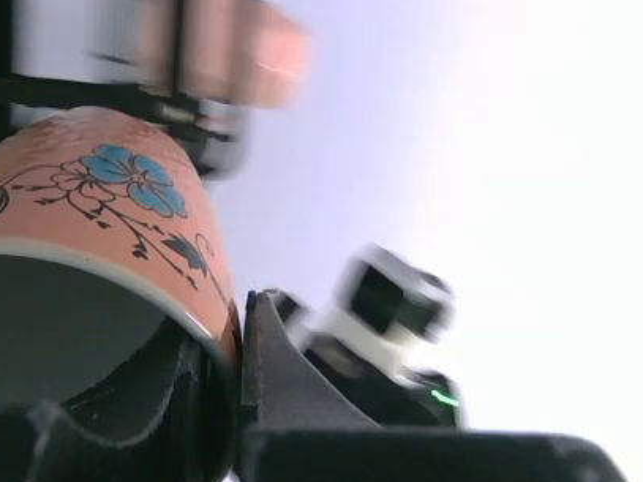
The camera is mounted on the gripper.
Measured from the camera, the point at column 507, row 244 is 36 in away.
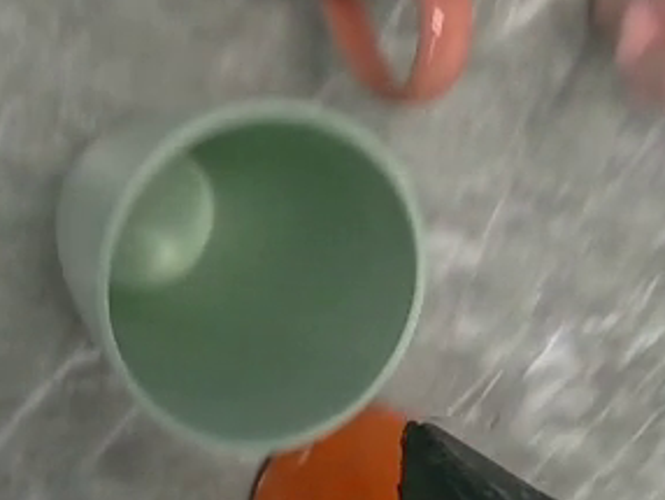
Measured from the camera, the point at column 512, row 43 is 14 in away.
